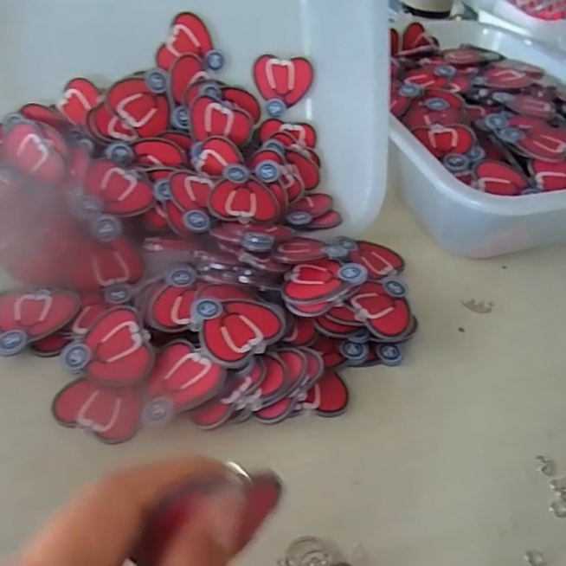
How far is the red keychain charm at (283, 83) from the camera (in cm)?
44.5
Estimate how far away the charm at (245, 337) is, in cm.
32.4
